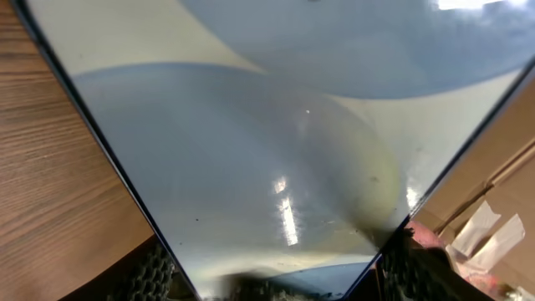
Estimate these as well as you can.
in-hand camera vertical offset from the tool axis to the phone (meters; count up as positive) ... +0.05
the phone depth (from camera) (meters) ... 0.06
